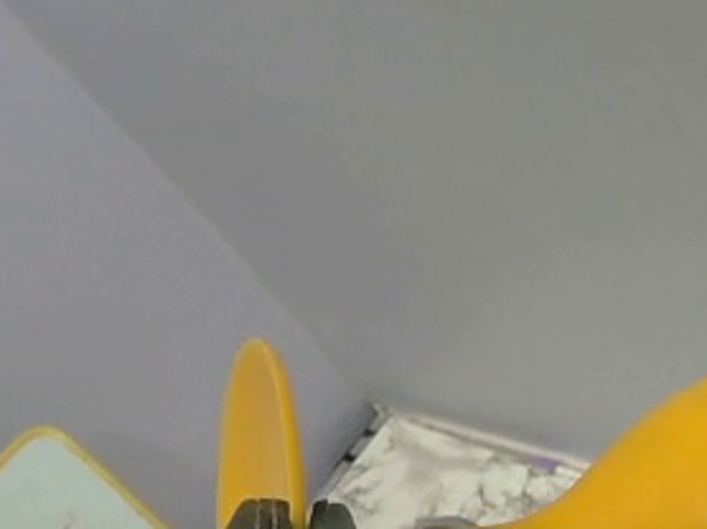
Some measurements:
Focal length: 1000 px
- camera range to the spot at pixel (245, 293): 86.8 cm
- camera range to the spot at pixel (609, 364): 58.5 cm
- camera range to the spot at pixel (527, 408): 71.5 cm
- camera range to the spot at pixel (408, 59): 47.8 cm
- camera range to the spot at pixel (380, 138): 55.1 cm
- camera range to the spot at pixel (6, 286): 75.5 cm
